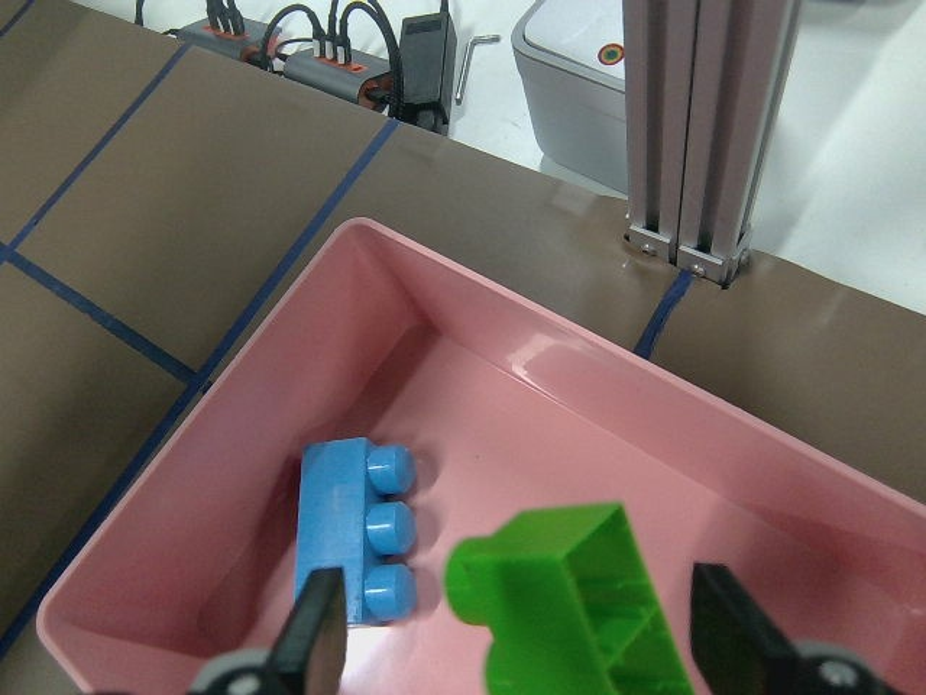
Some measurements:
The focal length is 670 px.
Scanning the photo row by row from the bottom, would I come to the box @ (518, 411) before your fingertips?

no

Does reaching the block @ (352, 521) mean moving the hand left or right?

left

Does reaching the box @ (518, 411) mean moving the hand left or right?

right

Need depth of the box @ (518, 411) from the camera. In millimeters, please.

~388 mm

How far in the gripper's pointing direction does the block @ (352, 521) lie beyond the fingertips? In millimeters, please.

~184 mm

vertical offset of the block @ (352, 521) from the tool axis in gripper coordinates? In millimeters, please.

54 mm down

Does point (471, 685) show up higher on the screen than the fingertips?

no

